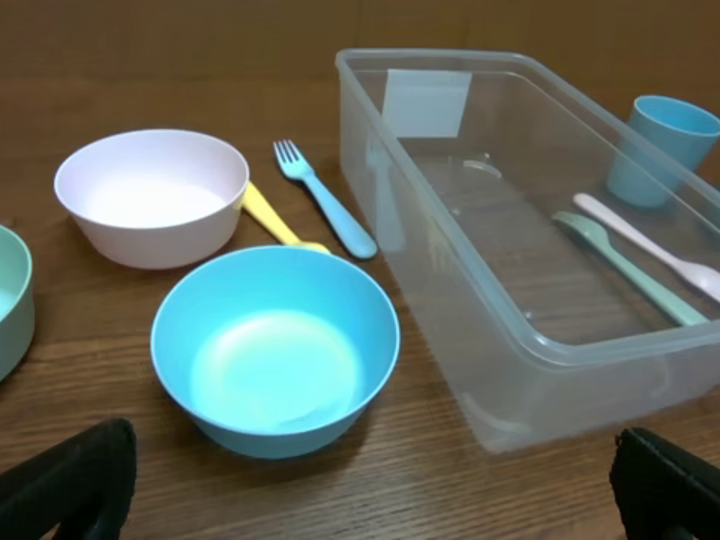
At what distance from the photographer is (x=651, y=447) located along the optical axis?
0.08m

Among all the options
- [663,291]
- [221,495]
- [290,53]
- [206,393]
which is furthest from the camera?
[290,53]

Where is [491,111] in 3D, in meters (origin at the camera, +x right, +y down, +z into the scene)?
(0.124, -0.150, 0.456)

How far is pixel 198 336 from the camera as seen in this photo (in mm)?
268

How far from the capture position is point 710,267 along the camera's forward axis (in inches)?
10.91

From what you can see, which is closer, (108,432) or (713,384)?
(108,432)

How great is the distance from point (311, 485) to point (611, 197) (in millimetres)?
285

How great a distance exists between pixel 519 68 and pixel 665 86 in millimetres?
462

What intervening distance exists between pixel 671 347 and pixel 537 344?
0.06 metres

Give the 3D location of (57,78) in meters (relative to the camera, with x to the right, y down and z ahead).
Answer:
(-0.319, -0.202, 0.522)

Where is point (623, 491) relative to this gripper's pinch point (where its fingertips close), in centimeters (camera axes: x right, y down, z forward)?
(4.8, 0.8, -0.5)

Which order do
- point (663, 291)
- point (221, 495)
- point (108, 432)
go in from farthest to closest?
point (663, 291) → point (221, 495) → point (108, 432)

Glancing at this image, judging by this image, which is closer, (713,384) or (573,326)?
(713,384)

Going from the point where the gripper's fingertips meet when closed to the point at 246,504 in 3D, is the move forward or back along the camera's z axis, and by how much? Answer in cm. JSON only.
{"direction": "forward", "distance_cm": 12.7}

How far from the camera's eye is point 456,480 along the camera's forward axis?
240 mm

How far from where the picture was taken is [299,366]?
275 millimetres

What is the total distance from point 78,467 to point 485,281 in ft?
0.53

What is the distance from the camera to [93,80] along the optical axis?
20.80 inches

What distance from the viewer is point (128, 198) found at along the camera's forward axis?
0.36 metres

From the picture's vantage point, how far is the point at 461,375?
0.854 ft

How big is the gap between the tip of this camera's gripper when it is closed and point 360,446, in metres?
0.16

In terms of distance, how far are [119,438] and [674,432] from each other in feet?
0.98

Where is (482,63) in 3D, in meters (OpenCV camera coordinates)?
(0.107, -0.181, 0.423)

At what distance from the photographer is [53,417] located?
0.24 metres

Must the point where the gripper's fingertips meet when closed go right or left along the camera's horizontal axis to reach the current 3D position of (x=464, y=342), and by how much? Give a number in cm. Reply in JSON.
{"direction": "right", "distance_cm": 5.0}

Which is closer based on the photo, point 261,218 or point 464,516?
point 464,516

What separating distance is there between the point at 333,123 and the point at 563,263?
0.27m
